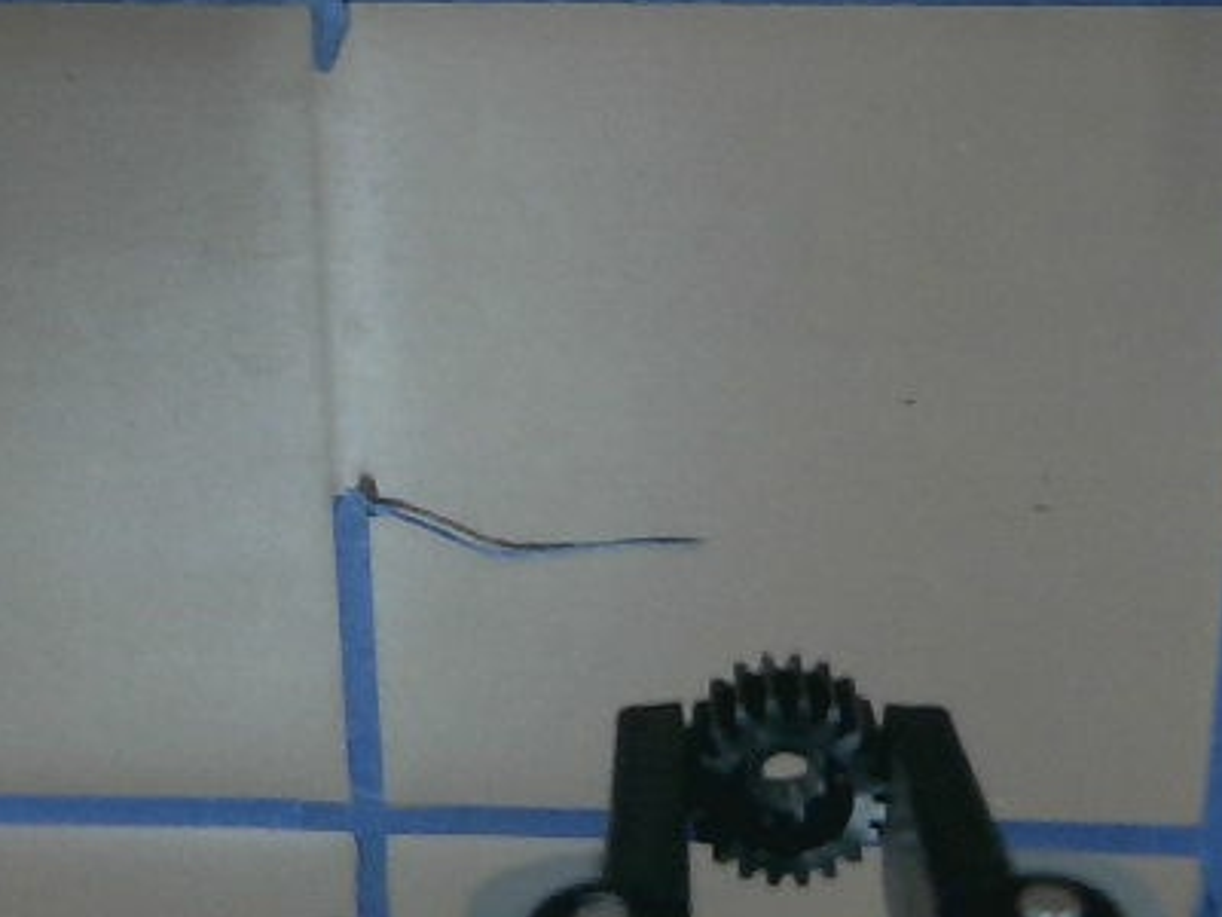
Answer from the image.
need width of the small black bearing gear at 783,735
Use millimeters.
18 mm.
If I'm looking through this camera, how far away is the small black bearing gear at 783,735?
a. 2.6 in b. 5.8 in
b.
